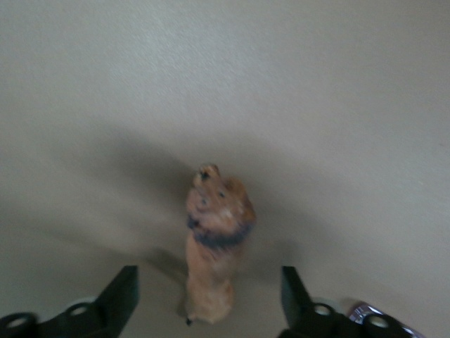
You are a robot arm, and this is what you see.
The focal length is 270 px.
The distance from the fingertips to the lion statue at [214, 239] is 4.6 cm.
